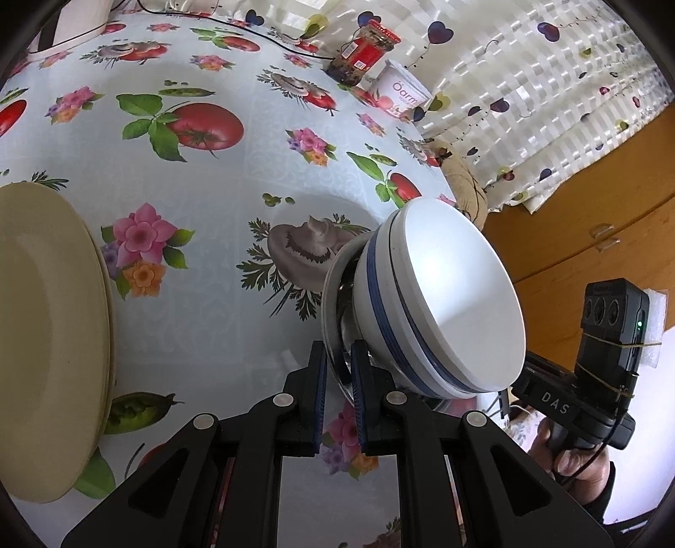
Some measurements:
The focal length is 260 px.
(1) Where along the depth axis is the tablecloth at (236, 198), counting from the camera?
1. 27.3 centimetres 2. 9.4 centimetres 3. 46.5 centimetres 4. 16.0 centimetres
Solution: 4
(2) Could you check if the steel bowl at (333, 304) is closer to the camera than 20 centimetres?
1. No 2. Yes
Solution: 2
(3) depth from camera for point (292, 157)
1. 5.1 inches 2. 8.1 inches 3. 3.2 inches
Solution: 2
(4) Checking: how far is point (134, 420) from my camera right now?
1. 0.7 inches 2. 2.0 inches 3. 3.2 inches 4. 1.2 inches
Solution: 3
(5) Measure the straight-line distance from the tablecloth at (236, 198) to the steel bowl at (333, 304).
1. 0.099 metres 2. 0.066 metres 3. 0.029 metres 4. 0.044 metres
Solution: 1
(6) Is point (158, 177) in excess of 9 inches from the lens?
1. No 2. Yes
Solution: 1
